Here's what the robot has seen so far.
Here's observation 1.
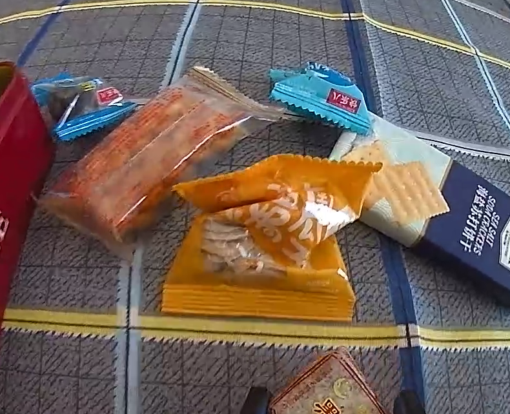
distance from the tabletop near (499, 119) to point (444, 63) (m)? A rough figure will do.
0.06
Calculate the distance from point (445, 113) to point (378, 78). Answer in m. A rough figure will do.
0.04
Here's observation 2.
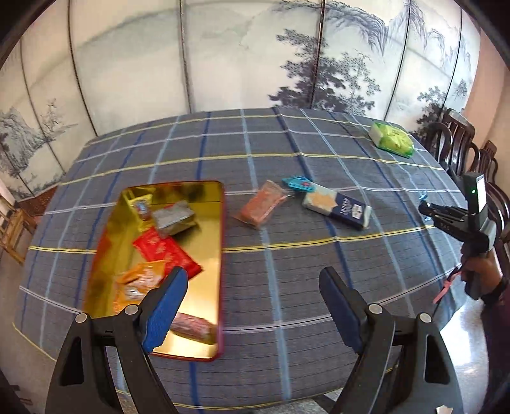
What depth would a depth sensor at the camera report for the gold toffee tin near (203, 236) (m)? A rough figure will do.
0.28
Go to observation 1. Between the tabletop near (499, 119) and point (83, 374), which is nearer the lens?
point (83, 374)
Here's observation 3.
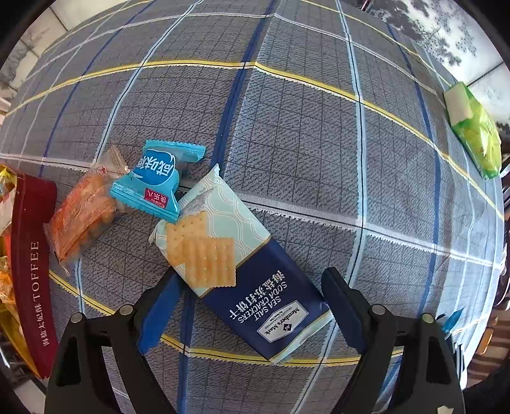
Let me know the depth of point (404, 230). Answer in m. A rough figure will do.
0.12
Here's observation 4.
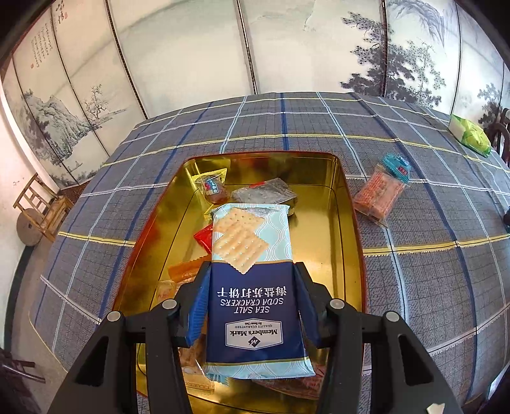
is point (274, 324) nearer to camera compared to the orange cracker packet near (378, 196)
yes
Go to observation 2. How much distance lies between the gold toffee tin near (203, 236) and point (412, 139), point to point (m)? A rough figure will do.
0.84
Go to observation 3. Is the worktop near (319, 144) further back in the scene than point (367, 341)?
yes
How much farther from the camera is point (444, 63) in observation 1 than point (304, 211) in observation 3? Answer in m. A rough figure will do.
0.12
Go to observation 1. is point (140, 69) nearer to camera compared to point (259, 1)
yes
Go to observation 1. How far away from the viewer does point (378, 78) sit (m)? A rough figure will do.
0.21
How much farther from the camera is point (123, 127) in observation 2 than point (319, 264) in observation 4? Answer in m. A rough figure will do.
0.50
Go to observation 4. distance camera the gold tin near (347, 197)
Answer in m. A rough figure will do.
0.15
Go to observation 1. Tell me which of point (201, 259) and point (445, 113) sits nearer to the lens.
point (201, 259)
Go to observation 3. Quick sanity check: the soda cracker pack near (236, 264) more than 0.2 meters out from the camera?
no
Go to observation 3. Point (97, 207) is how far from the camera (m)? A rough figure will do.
0.10
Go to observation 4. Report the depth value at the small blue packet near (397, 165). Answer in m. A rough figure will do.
0.20
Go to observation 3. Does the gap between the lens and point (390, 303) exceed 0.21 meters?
no
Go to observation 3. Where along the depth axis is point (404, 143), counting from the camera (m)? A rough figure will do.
0.13
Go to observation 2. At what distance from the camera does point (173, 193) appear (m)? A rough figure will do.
0.29
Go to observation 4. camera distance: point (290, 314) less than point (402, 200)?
yes
